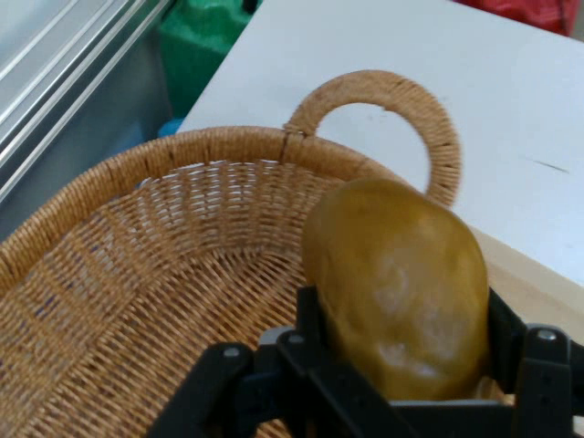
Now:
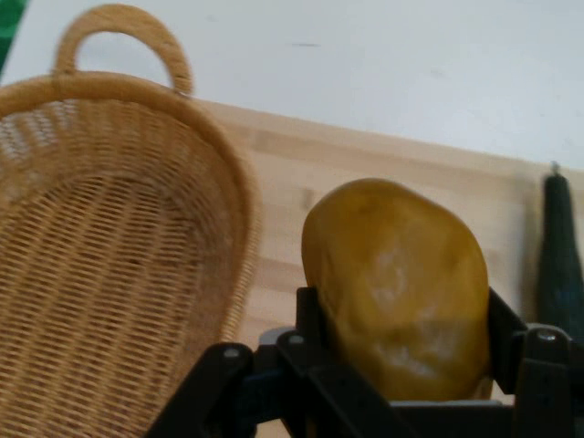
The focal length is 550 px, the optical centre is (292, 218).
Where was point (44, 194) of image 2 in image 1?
[217, 258]
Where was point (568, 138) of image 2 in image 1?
out of view
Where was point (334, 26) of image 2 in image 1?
out of view
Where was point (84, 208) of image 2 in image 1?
[258, 291]
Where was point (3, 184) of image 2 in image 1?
[177, 232]
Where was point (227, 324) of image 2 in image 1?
out of view
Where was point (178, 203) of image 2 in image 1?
hidden
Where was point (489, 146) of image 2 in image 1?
out of view
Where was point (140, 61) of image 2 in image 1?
[352, 126]
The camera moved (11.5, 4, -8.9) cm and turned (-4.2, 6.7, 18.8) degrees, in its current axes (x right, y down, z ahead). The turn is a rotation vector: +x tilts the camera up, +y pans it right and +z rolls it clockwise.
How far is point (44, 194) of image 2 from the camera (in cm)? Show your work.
Same point in image 1: (217, 258)
Lens distortion: small
Without the rotation = (217, 258) rotated by (4.2, -6.7, -18.8) degrees = (162, 252)
Shift in x = 162 - 44 = 118 px
Pixels from centre = 162 - 292 = -130 px
Depth = (focal length * move right - pixels from centre * move ahead) / shift = (550 * 11.5 - (-130) * (-8.9)) / 118 = (6325 - 1157) / 118 = 5168 / 118 = 43.8 cm
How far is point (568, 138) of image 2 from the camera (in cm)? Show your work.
Same point in image 1: out of view, so can't triangulate
Depth by eye: about 50.4 cm
